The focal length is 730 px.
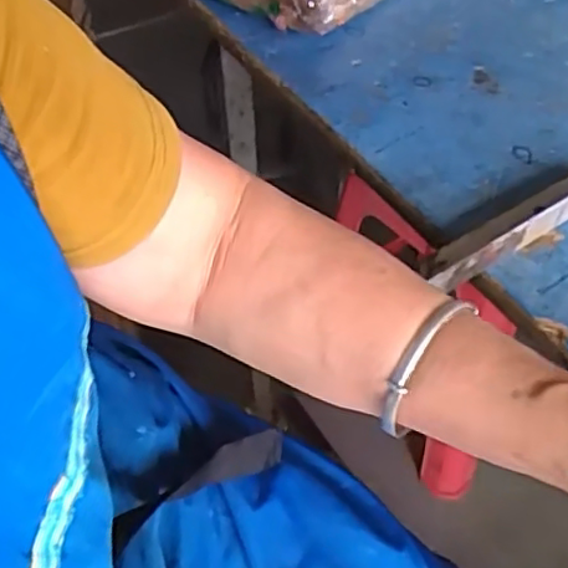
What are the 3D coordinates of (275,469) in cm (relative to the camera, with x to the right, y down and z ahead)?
(-0.5, 12.1, 49.7)

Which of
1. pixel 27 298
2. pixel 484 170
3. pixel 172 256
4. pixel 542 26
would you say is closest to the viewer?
pixel 27 298

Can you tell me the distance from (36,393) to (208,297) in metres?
0.093

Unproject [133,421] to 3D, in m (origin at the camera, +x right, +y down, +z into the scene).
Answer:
(-0.086, 0.079, 0.437)

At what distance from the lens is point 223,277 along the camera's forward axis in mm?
320

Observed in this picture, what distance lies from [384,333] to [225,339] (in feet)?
0.269

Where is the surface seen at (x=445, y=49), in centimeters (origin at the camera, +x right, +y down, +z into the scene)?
(13.6, -19.8, 59.8)

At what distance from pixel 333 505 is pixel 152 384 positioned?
0.472 ft

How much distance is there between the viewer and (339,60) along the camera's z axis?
1.919 feet

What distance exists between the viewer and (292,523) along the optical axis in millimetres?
471

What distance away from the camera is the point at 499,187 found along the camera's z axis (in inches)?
19.37

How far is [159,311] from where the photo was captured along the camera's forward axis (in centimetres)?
34.4

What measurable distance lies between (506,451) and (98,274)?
0.596ft

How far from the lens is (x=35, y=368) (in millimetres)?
252

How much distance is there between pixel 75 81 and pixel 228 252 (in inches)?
3.90

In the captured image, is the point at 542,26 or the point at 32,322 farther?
the point at 542,26

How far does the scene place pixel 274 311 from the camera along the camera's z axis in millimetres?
310

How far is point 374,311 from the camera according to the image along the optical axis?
0.962 ft

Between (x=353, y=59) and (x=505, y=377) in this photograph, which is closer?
(x=505, y=377)

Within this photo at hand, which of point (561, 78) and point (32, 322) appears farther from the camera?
point (561, 78)

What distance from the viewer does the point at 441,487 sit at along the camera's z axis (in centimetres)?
106.0

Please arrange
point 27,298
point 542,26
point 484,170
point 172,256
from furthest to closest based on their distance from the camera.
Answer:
point 542,26, point 484,170, point 172,256, point 27,298

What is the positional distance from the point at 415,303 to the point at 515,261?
183 millimetres
